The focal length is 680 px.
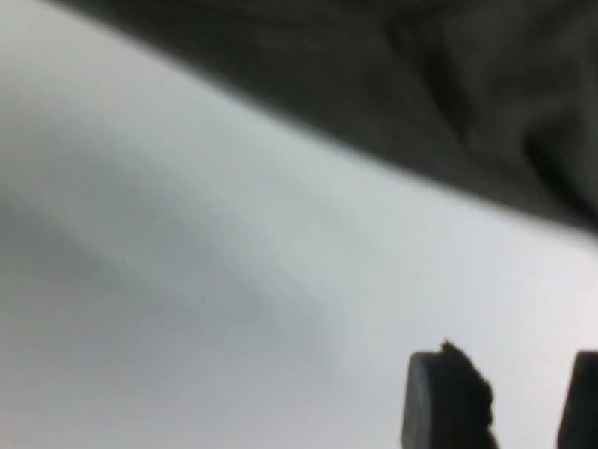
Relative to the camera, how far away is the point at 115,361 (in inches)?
7.03

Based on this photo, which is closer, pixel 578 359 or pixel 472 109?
pixel 472 109

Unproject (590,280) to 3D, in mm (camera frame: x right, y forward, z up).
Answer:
(96, 230, -19)

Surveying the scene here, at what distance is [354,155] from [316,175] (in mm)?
12

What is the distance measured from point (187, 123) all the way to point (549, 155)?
11.0cm

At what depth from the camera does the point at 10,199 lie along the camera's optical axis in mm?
157

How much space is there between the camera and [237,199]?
17.7 centimetres

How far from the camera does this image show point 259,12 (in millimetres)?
164

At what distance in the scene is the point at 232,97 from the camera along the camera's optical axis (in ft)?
0.555

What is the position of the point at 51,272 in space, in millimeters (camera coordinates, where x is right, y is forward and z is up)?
(-61, 165, -12)

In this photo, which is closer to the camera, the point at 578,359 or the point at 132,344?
the point at 132,344

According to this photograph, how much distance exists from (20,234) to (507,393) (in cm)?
16.4

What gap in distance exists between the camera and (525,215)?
0.212 meters

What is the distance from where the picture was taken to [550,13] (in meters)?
0.195

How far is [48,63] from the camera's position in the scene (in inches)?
5.97

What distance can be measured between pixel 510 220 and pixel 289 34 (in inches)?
3.61

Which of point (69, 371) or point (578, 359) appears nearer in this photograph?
point (69, 371)

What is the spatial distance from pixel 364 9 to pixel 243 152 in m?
0.047

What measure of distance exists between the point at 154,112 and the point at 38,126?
0.089 feet

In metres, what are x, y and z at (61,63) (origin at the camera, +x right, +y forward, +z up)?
(-0.054, 0.153, 0.037)

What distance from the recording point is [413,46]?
181mm
